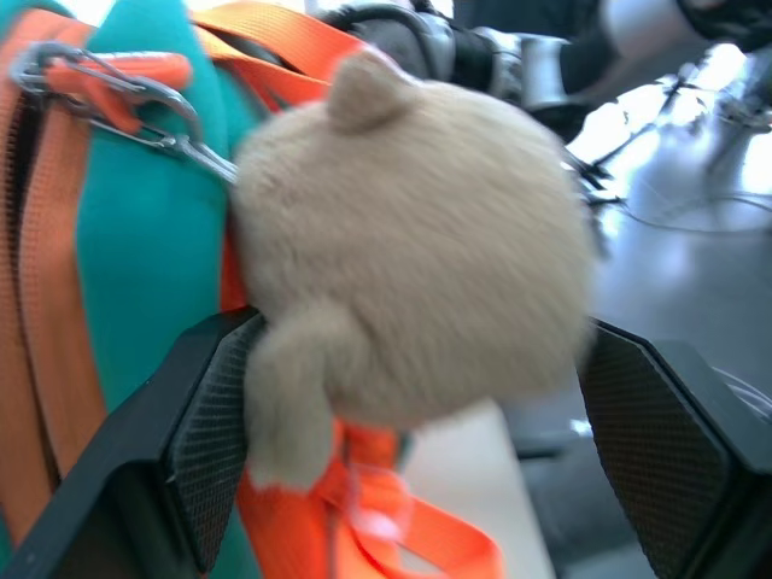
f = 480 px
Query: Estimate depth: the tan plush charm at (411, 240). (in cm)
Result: The tan plush charm at (411, 240) sits about 8cm away.
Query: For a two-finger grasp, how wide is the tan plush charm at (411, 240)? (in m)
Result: My estimate is 0.07m.
